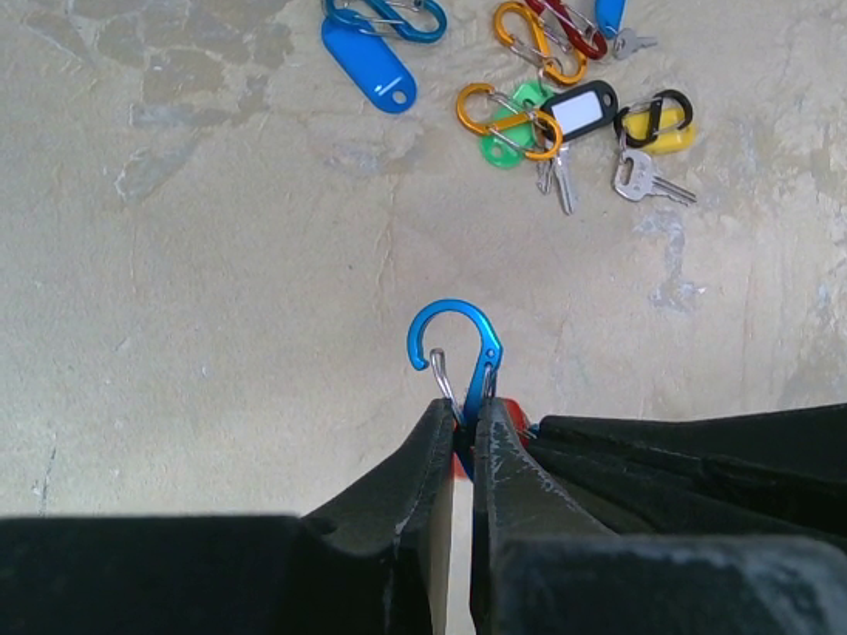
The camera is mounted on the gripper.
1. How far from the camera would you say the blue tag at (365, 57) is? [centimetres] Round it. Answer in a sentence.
The depth of the blue tag at (365, 57) is 25 cm.
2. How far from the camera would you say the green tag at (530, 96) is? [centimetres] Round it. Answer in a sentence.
The depth of the green tag at (530, 96) is 28 cm.
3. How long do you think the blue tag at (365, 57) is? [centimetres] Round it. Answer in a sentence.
Along its longest axis, the blue tag at (365, 57) measures 4 cm.
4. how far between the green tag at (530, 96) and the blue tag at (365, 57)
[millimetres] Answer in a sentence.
The green tag at (530, 96) and the blue tag at (365, 57) sit about 78 mm from each other.
